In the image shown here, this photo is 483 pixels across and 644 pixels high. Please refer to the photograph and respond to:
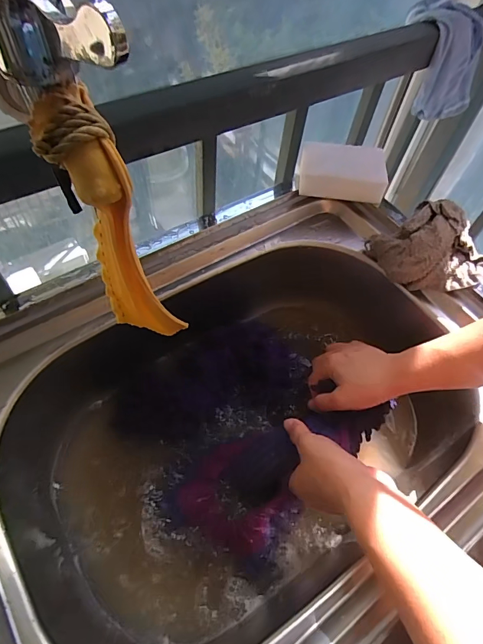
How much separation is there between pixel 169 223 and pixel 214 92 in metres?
1.24

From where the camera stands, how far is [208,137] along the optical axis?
1.357 feet

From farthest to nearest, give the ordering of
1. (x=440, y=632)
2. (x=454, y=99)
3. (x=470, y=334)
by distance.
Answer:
(x=454, y=99) → (x=470, y=334) → (x=440, y=632)

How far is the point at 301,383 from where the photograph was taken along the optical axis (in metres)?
0.51

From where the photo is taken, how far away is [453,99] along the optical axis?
0.56 metres

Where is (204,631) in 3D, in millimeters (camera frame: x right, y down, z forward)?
(-34, 288, 371)

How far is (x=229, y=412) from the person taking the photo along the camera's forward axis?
1.602 feet

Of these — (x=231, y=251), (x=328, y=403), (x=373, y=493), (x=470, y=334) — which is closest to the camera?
(x=373, y=493)

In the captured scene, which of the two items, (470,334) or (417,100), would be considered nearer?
(470,334)

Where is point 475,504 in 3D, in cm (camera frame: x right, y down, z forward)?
(19.9, 15.6, 33.9)

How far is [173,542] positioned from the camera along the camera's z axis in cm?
40.9

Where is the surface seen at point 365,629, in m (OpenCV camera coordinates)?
(0.089, 0.219, 0.283)

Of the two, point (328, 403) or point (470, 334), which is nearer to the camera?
point (470, 334)

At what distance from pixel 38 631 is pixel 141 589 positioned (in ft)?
0.39

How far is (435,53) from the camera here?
51.3cm

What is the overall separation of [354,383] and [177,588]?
26.7 cm

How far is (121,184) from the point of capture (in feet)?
0.56

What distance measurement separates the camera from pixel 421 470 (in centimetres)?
42.5

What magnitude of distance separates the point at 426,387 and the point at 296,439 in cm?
13.4

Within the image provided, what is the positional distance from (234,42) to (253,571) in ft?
2.28

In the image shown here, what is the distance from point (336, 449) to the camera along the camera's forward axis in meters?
0.34

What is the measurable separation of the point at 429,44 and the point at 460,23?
0.162 ft

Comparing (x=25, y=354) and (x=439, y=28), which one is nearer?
(x=25, y=354)
